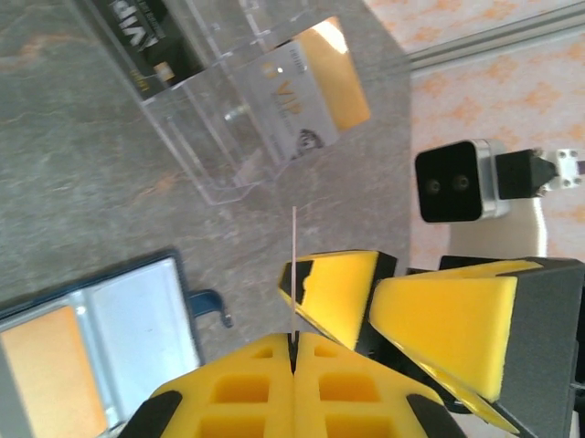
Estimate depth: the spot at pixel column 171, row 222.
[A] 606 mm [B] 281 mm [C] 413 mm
B
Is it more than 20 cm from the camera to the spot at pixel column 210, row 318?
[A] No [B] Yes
B
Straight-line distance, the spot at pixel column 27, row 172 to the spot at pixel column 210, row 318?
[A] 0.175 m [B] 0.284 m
A
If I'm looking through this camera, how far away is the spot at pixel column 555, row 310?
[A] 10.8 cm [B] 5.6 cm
A
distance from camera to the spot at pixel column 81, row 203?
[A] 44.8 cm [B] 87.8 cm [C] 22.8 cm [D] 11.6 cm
C
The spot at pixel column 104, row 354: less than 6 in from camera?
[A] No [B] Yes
A
